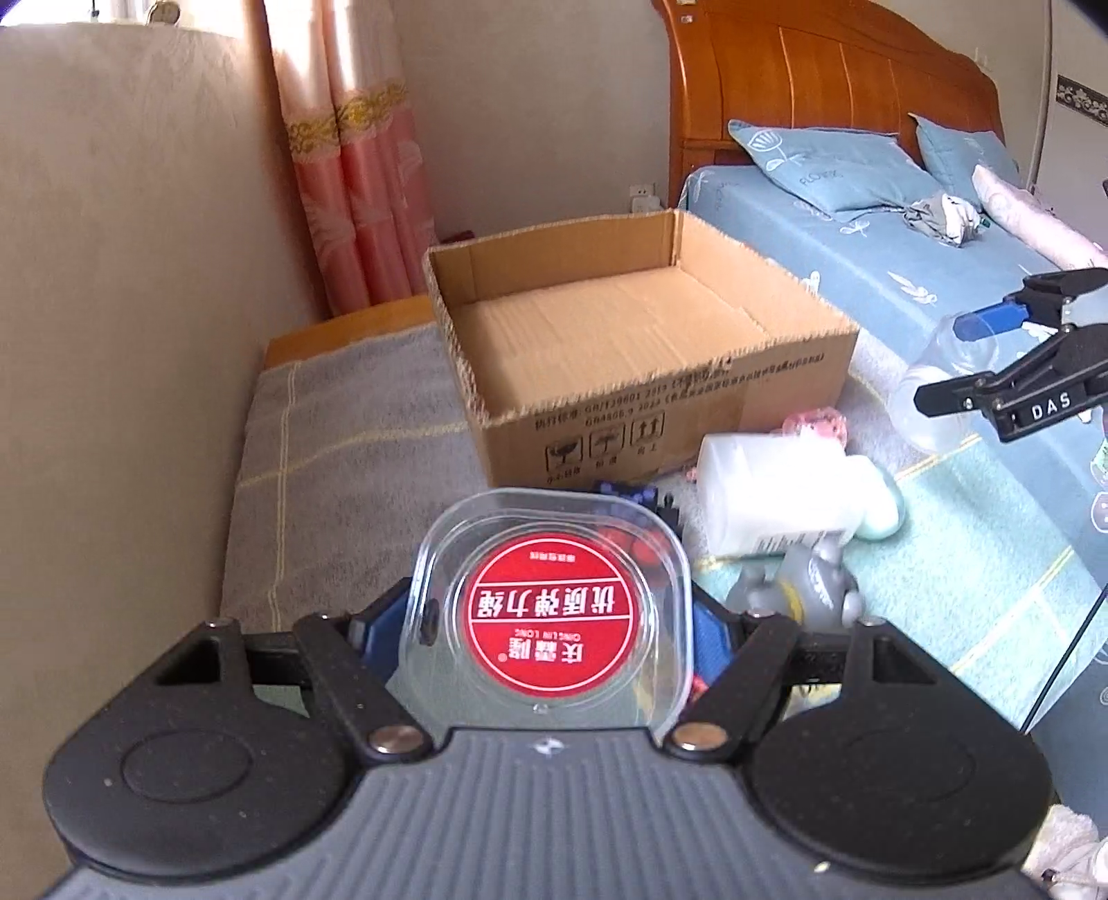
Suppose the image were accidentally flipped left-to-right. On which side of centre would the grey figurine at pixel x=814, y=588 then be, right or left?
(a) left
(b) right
a
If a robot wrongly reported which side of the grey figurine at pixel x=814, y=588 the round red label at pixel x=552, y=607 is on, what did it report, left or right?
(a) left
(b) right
b
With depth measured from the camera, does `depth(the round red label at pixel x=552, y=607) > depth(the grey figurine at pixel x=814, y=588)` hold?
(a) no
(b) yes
a
